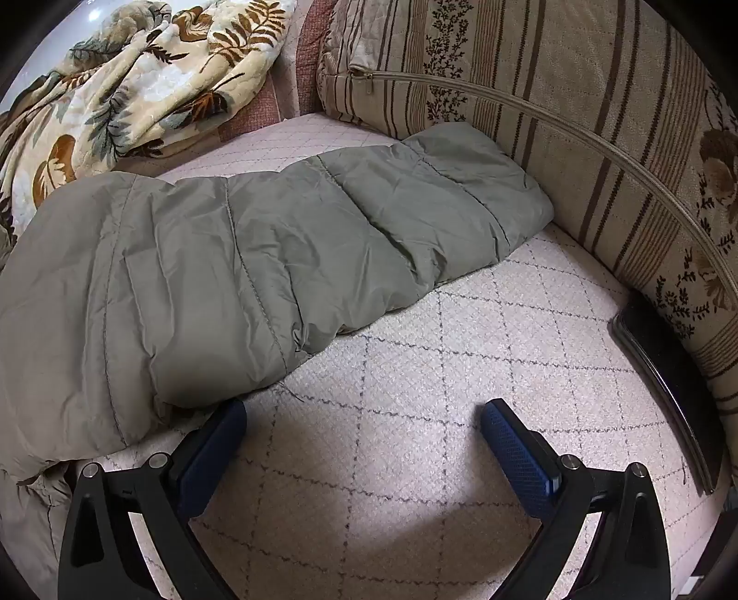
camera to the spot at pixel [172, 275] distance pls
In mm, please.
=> approximately 112 millimetres
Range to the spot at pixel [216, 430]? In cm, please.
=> approximately 8.8 centimetres
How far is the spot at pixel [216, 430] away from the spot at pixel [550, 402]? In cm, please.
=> approximately 16.0 centimetres
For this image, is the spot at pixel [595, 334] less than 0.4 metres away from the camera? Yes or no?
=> yes
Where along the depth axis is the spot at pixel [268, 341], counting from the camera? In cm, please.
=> approximately 11.6 centimetres
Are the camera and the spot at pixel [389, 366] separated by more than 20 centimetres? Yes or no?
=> no
